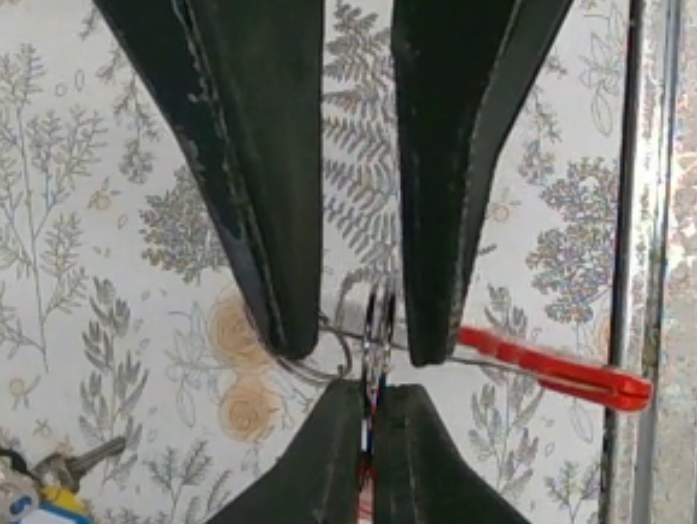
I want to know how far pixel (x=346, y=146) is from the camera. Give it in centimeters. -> 46.9 cm.
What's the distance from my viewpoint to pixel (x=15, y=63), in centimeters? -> 49.2 cm.
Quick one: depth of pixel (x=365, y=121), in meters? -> 0.468 m.
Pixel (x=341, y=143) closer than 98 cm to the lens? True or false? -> True.
